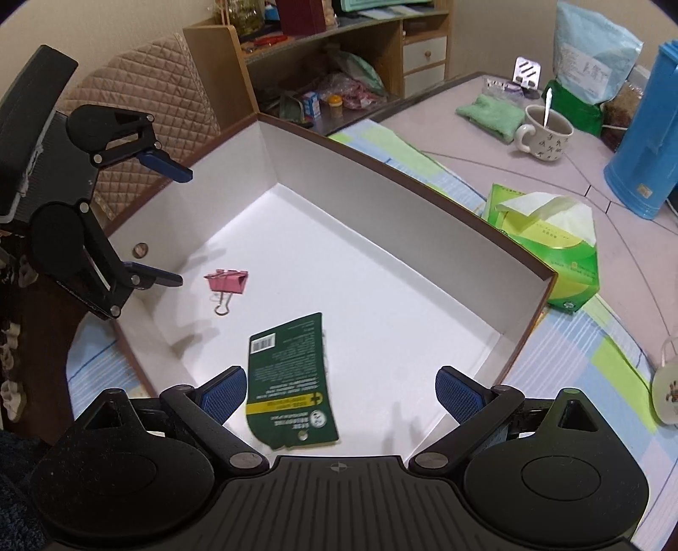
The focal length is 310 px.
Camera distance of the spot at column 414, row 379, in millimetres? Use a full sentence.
Seen from the camera, the spot at column 414, row 379 lies at a depth of 278 mm.
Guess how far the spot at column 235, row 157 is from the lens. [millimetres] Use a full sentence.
In camera coordinates, the spot at column 235, row 157 has a depth of 328 mm.
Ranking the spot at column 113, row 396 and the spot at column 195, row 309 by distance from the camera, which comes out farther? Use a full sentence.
Of the spot at column 113, row 396 and the spot at column 195, row 309, the camera is farther from the spot at column 195, row 309.
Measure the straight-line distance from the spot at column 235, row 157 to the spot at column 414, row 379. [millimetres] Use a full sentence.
A string stretched from the spot at column 235, row 157 to the spot at column 414, row 379 would measure 304 mm.
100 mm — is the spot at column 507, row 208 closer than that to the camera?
no
